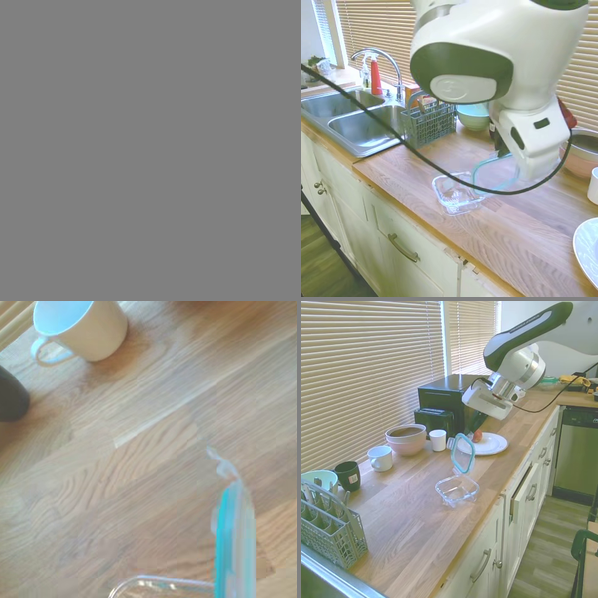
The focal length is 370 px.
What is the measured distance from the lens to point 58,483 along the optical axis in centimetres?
47.7

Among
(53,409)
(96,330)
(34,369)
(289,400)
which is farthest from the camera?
(34,369)

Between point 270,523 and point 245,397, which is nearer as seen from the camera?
point 270,523

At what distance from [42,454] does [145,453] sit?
16.5cm

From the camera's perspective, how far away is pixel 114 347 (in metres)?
0.496

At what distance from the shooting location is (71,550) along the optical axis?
1.419 ft

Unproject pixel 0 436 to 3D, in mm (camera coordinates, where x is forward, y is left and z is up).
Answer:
(565, 226, 20)

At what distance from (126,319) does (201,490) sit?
26.3 cm

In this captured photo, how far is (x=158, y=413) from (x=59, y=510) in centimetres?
17.3

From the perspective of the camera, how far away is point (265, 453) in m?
0.360

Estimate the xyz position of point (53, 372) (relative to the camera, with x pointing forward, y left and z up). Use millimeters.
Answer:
(551, 140, 114)

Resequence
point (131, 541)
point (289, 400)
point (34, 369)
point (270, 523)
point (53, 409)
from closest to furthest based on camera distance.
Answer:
point (270, 523) < point (289, 400) < point (131, 541) < point (53, 409) < point (34, 369)

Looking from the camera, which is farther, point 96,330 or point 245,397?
point 96,330

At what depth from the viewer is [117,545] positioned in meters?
0.405

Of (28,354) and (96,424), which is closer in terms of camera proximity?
(96,424)

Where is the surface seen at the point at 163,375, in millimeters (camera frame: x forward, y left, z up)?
(450, -18, 89)

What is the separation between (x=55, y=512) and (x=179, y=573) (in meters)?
0.182

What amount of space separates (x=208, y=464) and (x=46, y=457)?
23.2 centimetres

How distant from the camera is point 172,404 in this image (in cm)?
43.0

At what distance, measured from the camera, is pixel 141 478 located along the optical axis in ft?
1.372

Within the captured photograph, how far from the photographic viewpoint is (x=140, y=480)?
0.418m

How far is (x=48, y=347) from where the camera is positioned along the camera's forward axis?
1.873 ft

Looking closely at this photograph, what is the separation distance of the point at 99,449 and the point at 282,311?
257 millimetres
